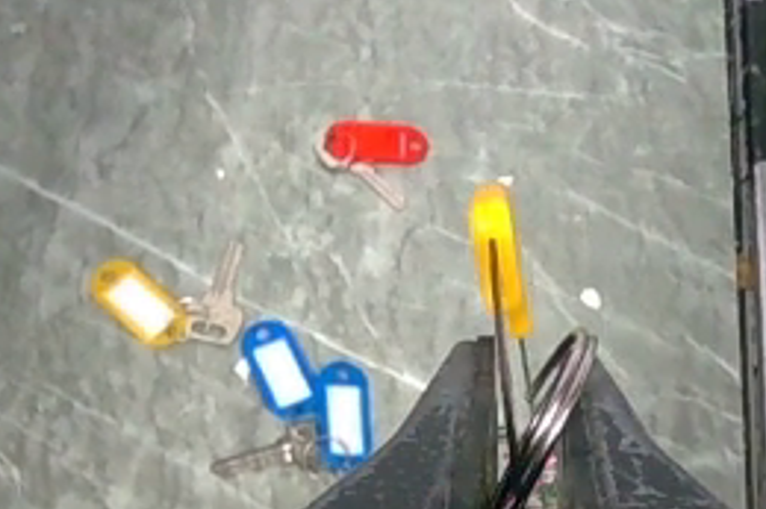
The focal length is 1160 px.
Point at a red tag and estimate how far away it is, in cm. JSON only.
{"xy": [384, 145], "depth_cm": 55.8}
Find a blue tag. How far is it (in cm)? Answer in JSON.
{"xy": [281, 366], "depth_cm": 49.1}
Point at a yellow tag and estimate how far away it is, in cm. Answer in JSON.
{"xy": [128, 292], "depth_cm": 49.4}
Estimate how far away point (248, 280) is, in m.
0.512
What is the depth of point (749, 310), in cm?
56.8
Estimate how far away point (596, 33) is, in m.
0.625
